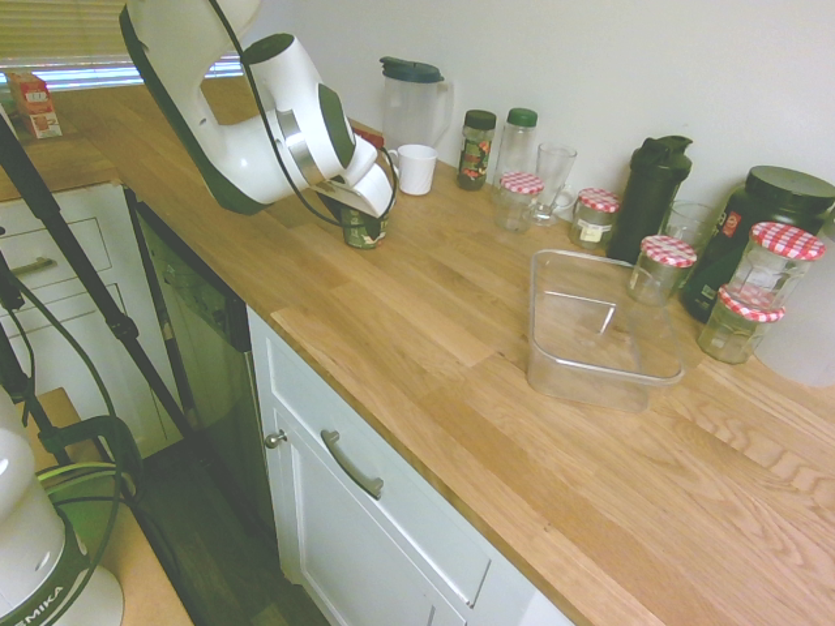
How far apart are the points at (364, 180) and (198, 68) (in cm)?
29.1
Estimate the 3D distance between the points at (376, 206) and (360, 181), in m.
0.04
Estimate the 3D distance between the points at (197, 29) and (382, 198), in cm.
36.2
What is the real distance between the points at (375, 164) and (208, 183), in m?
0.23
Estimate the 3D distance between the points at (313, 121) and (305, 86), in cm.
4.8
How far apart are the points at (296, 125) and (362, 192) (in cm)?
15.8
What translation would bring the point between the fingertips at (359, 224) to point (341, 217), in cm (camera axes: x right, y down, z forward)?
-3.2, -1.4, 0.3
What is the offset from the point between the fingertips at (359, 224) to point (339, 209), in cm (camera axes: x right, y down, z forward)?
-3.2, -2.5, -0.9
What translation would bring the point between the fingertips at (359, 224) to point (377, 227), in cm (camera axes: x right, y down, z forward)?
3.4, 1.0, -3.0
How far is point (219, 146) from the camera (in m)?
0.53
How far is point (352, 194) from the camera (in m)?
0.74
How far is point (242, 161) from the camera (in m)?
0.56
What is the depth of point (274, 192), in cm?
58.9
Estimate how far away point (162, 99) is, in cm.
45.6
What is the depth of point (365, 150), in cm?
68.5
